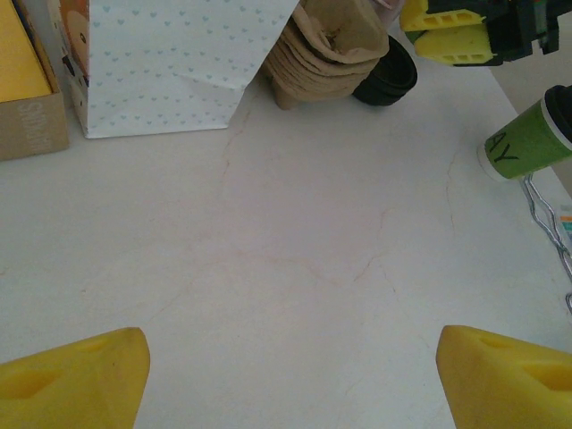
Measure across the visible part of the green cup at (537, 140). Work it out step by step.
Actual span ≈ 7.1 cm
Endpoints: (518, 116), (556, 163)
Span in pixels = √((556 − 518)² + (163 − 116)²) = 60 px
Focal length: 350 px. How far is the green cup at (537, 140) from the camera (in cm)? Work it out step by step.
Depth = focal length × actual span / span in pixels = 350 × 7.1 / 60 = 41.4 cm
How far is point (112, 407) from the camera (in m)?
0.077
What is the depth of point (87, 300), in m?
0.214
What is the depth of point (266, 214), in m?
0.295
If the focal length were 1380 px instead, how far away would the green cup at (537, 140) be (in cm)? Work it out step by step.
Depth = focal length × actual span / span in pixels = 1380 × 7.1 / 60 = 163.3 cm
